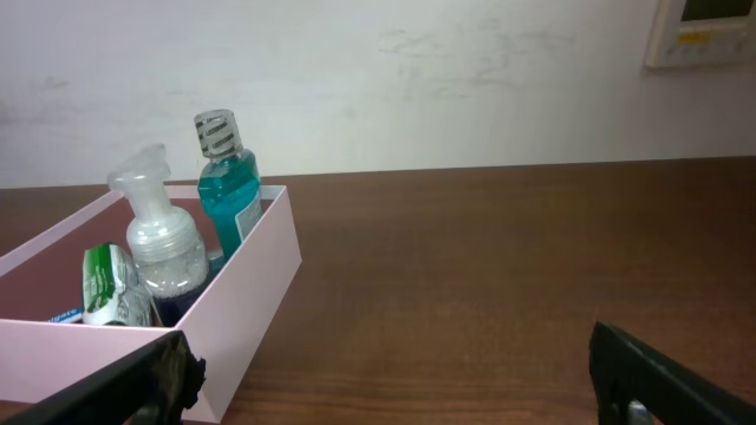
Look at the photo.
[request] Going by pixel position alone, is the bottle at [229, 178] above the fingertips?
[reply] Yes
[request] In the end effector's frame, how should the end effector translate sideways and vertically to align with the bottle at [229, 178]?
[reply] Left: 119 millimetres, then down: 34 millimetres
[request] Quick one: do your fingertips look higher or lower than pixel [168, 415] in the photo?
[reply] Higher
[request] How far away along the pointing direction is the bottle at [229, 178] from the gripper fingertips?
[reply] 222 millimetres
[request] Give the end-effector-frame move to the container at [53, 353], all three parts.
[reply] Left: 203 millimetres, then down: 110 millimetres, then forward: 107 millimetres
